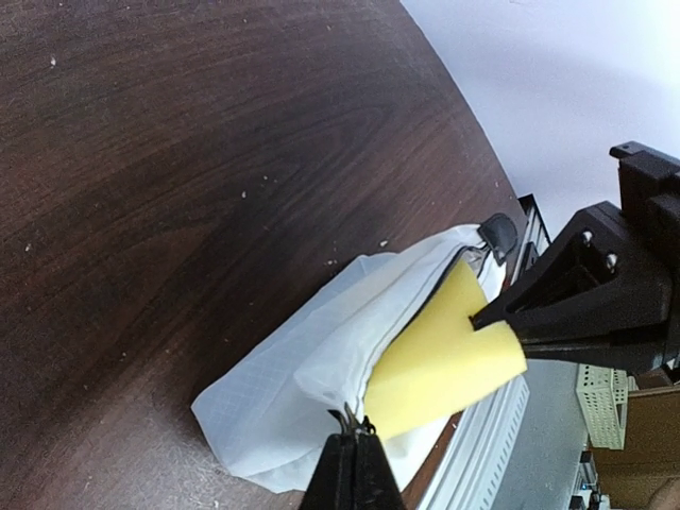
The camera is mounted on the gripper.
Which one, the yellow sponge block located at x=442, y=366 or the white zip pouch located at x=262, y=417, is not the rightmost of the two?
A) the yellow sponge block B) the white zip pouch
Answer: B
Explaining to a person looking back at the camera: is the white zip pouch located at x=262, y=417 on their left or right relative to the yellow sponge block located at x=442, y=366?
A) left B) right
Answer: B
